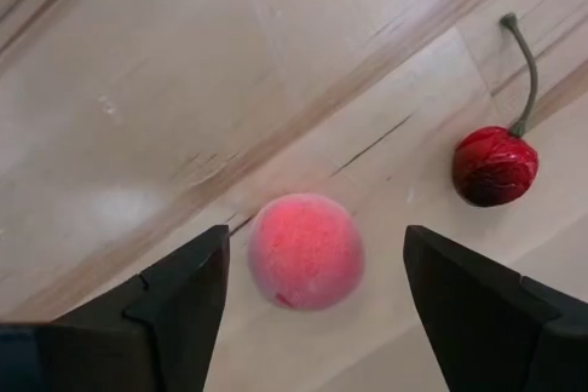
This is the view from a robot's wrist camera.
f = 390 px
### How far is the red cherry @ [495, 165] in front of your fingers, counting only the direction they point?
Approximately 0.8 centimetres

### Fingertips to the pink fuzzy ball @ [306, 253], what's the distance?
Approximately 1.0 centimetres

### What vertical offset, in the gripper frame, lies between the red cherry @ [495, 165] and the gripper's approach axis?
2.1 centimetres up

